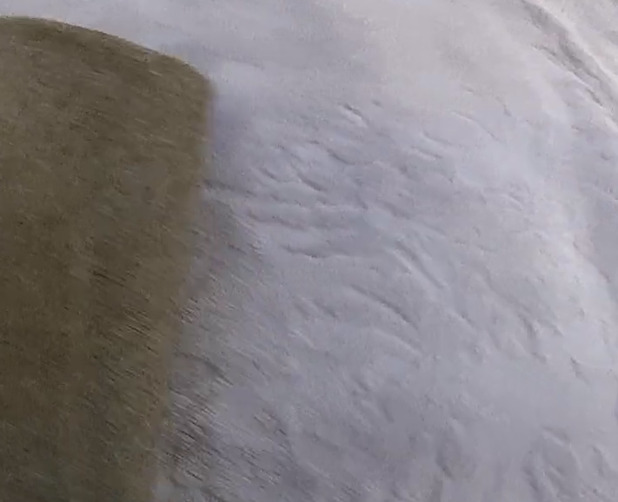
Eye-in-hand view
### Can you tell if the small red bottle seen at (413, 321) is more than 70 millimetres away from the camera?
I can't spot any small red bottle.

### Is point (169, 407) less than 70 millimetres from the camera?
No.

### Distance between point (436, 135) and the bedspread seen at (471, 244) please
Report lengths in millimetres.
Approx. 39 millimetres.

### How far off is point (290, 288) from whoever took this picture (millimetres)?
Approx. 154 millimetres.

